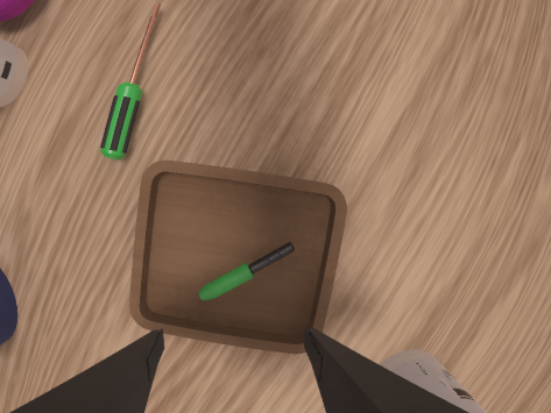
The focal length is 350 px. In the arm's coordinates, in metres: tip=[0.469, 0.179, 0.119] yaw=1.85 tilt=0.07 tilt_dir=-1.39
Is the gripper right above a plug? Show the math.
Plug: pixel (242, 273)
Where the gripper would land: (242, 281)
Gap right in the image ≈ -0.001 m
Gap up in the image ≈ 0.005 m
Image right, in the arm's axes = (cos(yaw), sin(yaw)) = (cos(1.85), sin(1.85)) = (-0.276, 0.961)
Image up, in the arm's axes = (-sin(yaw), cos(yaw)) = (-0.961, -0.276)
Move = gap right * image right + gap up * image up = -0.001 * (-0.276, 0.961) + 0.005 * (-0.961, -0.276) = (-0.005, -0.002) m
Goal = tip + move = (0.469, 0.179) + (-0.005, -0.002) = (0.464, 0.177) m
Distance to move = sqrt((-0.005)^2 + (-0.002)^2) = 0.005 m
Lined up (within 0.02 m)? 0.005 < 0.02, so yes
